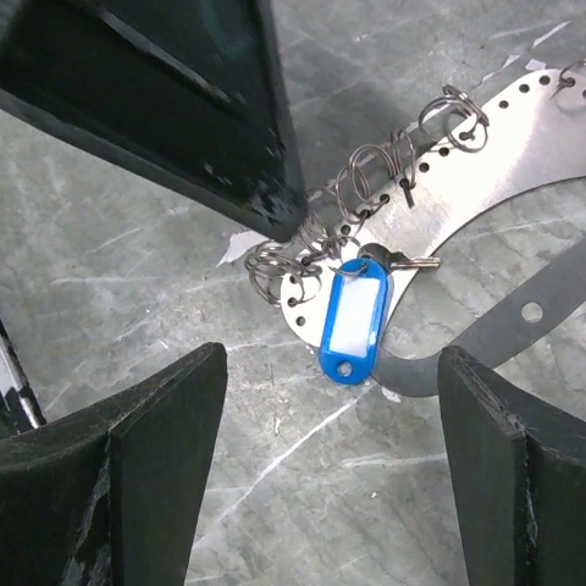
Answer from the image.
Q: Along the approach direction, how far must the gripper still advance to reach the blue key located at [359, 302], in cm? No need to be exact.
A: 5
